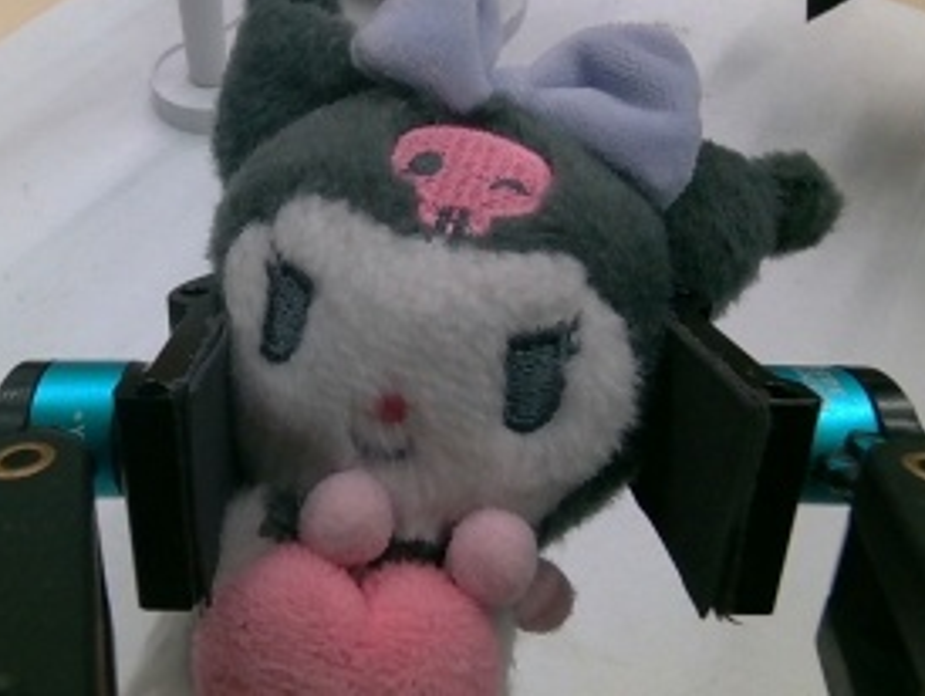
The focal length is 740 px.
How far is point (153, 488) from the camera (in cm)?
7.3
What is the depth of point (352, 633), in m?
0.069
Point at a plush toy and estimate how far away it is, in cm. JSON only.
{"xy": [481, 211], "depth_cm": 7.7}
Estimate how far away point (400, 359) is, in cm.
7.5
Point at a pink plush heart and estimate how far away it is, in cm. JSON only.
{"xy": [312, 633], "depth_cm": 6.9}
